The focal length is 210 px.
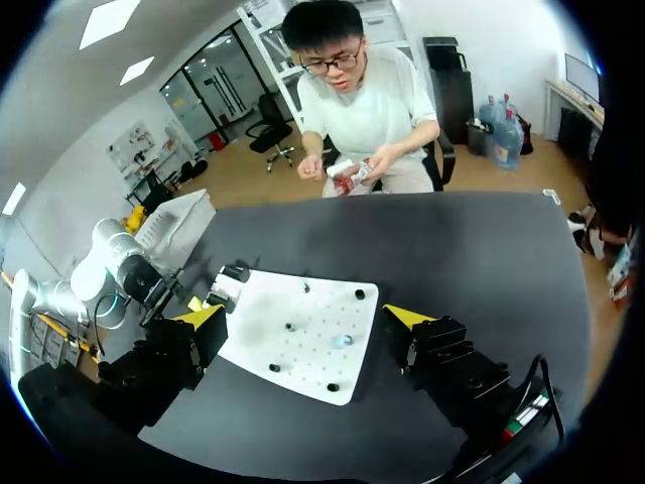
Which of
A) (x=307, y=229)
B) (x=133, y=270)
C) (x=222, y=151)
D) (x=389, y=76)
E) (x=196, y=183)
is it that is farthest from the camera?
(x=222, y=151)

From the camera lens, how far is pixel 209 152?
4.666 m

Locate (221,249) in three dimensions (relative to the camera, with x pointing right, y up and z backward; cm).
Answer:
(-20.6, -3.3, -46.3)

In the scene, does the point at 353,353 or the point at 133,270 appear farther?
the point at 133,270

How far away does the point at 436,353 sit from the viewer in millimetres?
63

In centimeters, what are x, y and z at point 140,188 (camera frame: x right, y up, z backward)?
(-325.9, 90.6, -306.0)

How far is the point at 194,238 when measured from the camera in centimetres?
51.7

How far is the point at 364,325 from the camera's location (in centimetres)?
23.6

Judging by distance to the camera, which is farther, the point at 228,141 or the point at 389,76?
the point at 228,141

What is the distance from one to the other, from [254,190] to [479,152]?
231.6 cm

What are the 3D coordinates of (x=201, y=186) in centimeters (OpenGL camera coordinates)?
(-182.3, 82.0, -316.0)

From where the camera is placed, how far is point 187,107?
3.740 m

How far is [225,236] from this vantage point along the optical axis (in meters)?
0.491

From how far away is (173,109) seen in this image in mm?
3776

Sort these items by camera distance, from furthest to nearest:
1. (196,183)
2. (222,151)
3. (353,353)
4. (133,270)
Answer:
(222,151) > (196,183) > (133,270) > (353,353)

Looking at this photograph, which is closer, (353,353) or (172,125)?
(353,353)

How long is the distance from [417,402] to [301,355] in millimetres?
154

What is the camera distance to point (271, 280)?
1.107ft

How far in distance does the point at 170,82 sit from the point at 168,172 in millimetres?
2270

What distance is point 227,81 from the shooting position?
3.180 metres

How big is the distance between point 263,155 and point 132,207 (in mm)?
2844

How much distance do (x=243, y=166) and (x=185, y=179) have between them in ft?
5.734

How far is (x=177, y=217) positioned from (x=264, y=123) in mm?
1940
